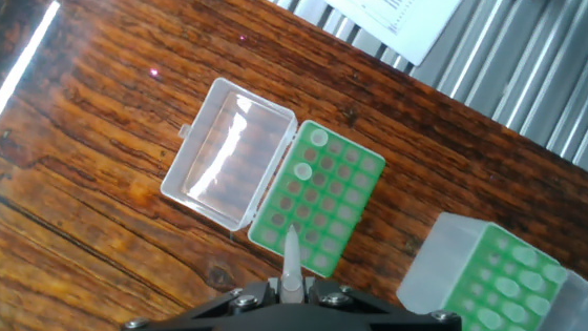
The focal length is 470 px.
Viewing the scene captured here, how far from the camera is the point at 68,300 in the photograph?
55.6cm

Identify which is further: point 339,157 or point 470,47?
point 470,47

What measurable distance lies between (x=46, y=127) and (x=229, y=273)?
0.269 m

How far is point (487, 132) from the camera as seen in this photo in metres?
0.588

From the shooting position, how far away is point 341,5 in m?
0.571

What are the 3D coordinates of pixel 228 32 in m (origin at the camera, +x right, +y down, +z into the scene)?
(-0.078, -0.158, 0.562)

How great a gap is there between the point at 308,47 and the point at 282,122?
0.390 ft

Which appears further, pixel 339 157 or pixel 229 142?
pixel 229 142

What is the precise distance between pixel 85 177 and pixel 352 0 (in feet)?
1.239

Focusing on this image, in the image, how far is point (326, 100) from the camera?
0.573 metres

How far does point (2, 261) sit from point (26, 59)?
0.232 metres

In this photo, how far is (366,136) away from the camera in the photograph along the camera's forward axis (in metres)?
0.577

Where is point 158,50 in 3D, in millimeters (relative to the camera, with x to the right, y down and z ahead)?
(-159, -134, 557)

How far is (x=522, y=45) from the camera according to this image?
59.1 cm

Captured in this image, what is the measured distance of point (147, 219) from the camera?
56.0 cm

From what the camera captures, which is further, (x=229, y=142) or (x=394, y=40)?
(x=394, y=40)

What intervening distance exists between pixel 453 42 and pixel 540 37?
0.113 metres

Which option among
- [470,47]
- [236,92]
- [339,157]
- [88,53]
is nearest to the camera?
[339,157]

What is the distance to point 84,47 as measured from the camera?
55.0cm

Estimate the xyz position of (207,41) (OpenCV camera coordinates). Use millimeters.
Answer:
(-102, -147, 560)

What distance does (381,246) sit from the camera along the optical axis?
0.581 m

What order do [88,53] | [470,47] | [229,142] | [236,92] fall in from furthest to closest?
[470,47], [88,53], [229,142], [236,92]
